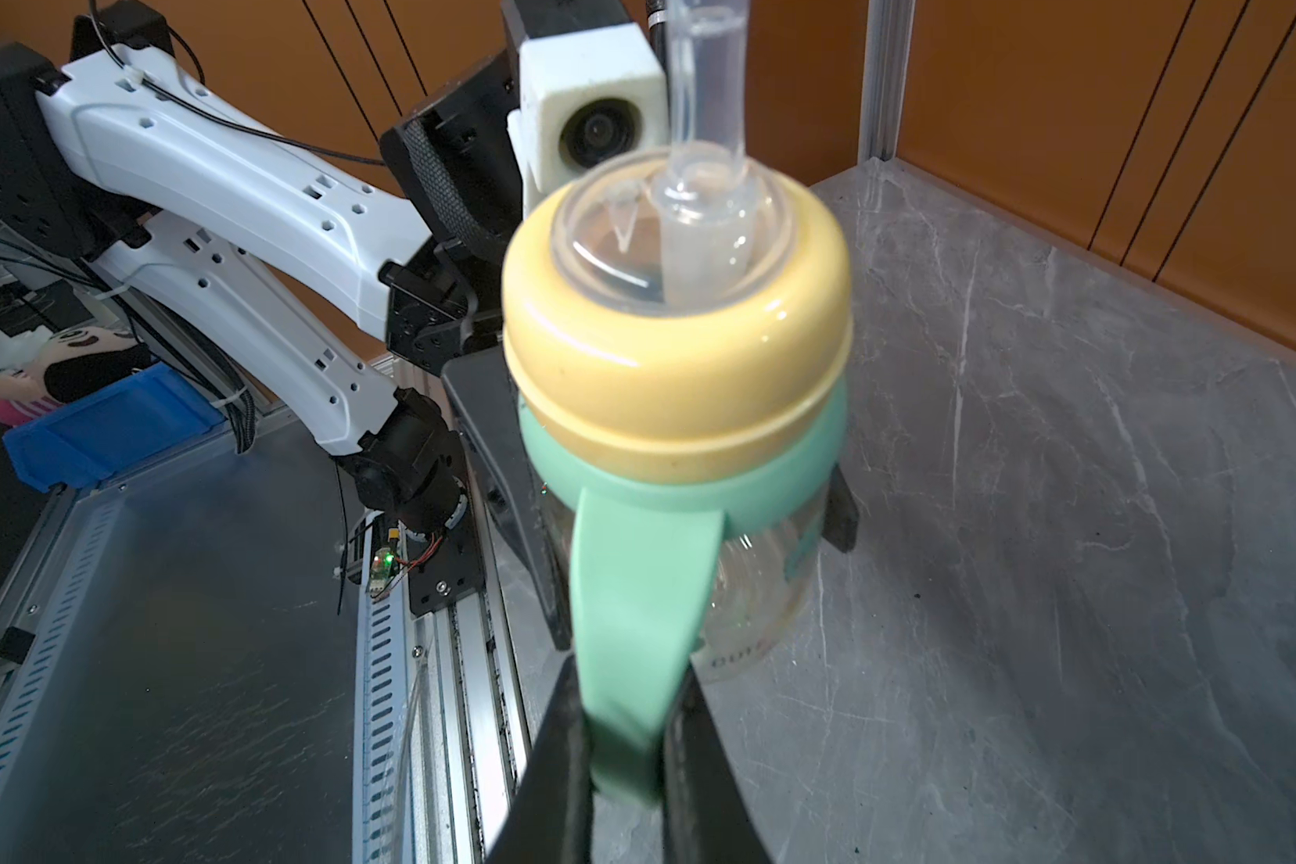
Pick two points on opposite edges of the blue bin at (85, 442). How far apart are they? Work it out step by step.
Actual span ~ 11.0 cm
Edge pixels: (96, 392), (129, 466)
Span in pixels = sqrt((129 - 96)**2 + (466 - 392)**2) = 81 px
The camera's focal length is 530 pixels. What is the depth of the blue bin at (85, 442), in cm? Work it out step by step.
Distance from the camera = focal length * actual span / span in pixels = 530 * 11.0 / 81 = 72.0 cm
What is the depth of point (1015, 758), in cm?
32.7
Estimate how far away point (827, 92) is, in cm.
77.9
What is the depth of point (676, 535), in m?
0.081
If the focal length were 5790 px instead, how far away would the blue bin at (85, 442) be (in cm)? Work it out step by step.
Distance from the camera = focal length * actual span / span in pixels = 5790 * 11.0 / 81 = 786.3 cm
